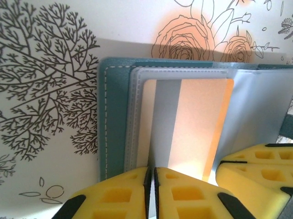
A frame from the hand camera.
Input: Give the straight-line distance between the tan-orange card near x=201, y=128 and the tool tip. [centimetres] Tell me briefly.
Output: Something like 3.7 cm.
